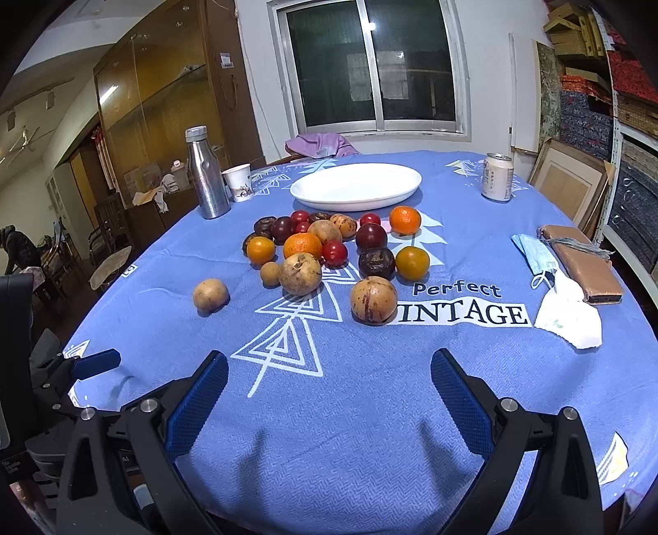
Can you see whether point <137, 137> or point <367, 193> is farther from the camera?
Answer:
point <137, 137>
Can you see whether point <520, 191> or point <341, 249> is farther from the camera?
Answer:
point <520, 191>
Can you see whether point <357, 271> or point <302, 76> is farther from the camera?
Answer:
point <302, 76>
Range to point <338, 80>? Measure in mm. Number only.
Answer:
1296
